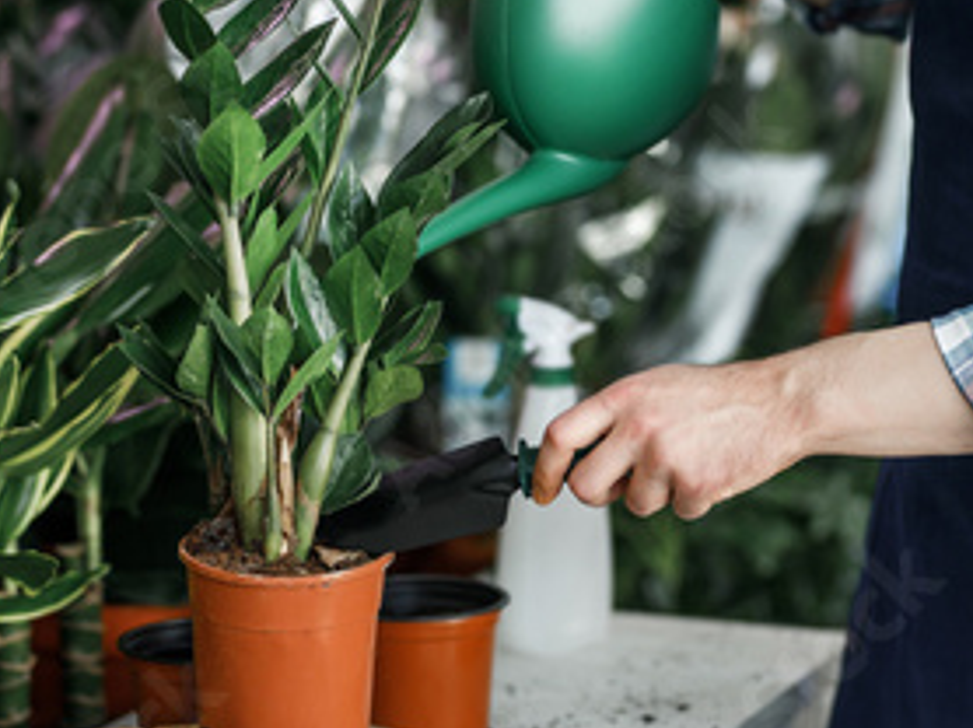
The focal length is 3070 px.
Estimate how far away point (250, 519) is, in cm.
185.6
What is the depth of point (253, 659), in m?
1.836
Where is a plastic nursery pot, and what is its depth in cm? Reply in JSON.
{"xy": [285, 659], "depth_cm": 183.5}
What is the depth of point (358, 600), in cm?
185.9
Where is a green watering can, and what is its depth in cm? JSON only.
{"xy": [582, 43], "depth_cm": 207.0}
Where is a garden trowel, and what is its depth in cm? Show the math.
Pixel: (435, 498)
Edges: (320, 540), (537, 456)
Apparent size = √((537 − 320)² + (540 − 456)²) = 233 px
True size ≈ 14.4 cm
Depth = focal length × true size / apparent size = 3070 × 14.4 / 233 = 189.7 cm
